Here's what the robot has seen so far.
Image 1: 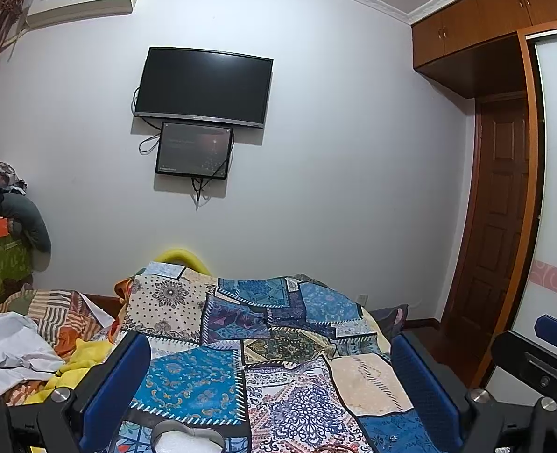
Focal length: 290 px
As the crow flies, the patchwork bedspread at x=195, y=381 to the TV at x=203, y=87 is 5 ft.
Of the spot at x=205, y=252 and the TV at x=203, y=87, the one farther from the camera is the spot at x=205, y=252.
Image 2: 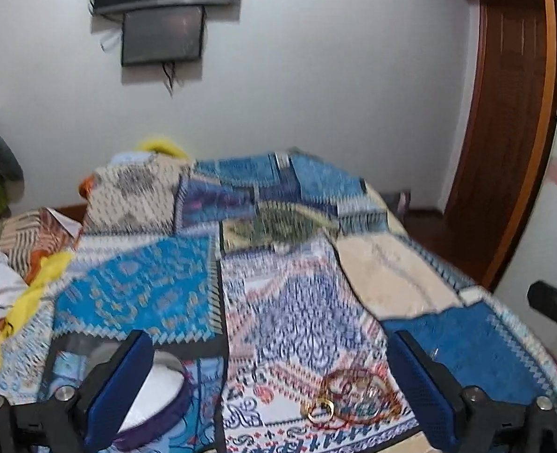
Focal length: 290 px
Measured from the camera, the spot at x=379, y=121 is 6 ft away.
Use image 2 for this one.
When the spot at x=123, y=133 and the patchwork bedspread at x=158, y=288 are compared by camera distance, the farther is the spot at x=123, y=133.
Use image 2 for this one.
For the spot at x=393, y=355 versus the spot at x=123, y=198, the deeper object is the spot at x=123, y=198.
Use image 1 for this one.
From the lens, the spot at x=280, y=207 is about 6 ft away.
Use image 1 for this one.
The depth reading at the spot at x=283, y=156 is 5 ft.
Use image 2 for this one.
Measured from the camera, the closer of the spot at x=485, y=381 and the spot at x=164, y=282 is the spot at x=485, y=381.
